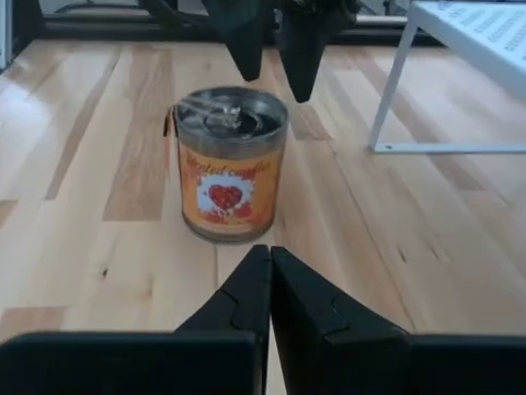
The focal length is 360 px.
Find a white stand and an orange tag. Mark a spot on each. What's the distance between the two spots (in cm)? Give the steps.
White stand: pixel (516, 40), depth: about 21.7 cm
Orange tag: pixel (229, 185), depth: about 23.2 cm
Gap across the image: about 19.6 cm
Depth gap = 23.2 - 21.7 = 1.5 cm
Total distance = sqrt(gap across the image^2 + depth gap^2) = sqrt(19.6^2 + 1.5^2) = 19.7 cm
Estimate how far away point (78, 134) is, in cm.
36.5
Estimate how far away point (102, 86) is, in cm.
44.8
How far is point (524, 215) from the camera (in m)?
0.30
